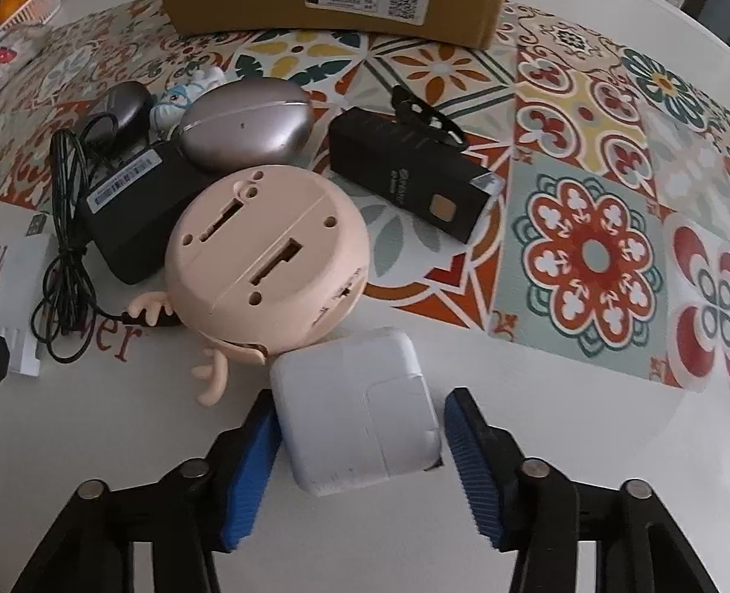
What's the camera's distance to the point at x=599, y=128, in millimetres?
Depth: 173 millimetres.
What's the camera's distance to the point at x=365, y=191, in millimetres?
Depth: 158 millimetres.
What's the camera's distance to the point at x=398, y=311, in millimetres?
Depth: 141 millimetres.
